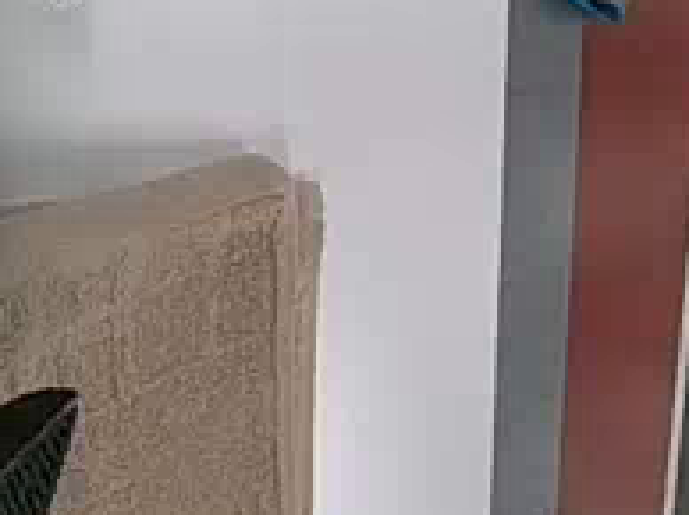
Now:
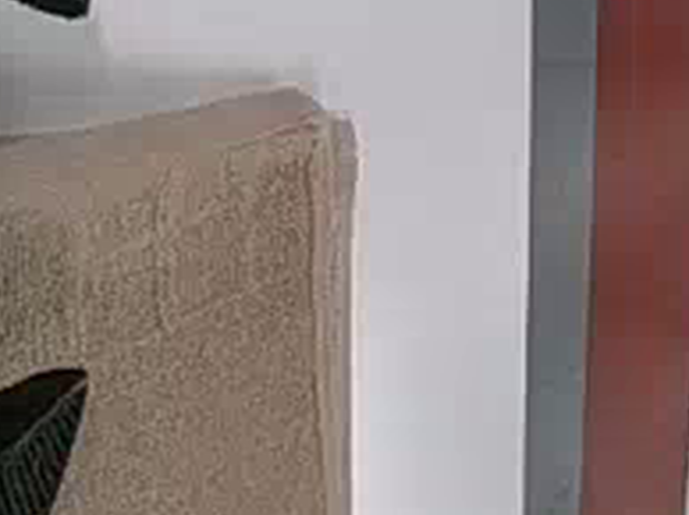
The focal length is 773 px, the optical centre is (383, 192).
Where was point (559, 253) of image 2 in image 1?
[539, 279]
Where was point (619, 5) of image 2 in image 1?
[604, 33]
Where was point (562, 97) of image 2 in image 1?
[546, 124]
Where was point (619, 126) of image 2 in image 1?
[602, 153]
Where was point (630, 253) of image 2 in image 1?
[610, 280]
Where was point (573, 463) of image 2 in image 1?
[549, 489]
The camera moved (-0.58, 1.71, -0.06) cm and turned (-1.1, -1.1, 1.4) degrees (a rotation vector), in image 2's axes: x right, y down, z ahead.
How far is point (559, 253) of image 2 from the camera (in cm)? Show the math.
Same point in image 1: (539, 279)
Lens distortion: small
Corrected for the turn = (539, 279) rotated by (1.1, 1.1, -1.4) degrees = (556, 260)
Shift in y = 260 - 253 = 7 px, too small to triangulate
Depth ≈ 198.4 cm
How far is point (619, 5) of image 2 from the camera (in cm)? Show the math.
Same point in image 1: (604, 33)
Lens distortion: small
Corrected for the turn = (604, 33) rotated by (1.1, 1.1, -1.4) degrees = (617, 11)
Shift in y = 11 - 5 = 6 px, too small to triangulate
Depth ≈ 205.6 cm
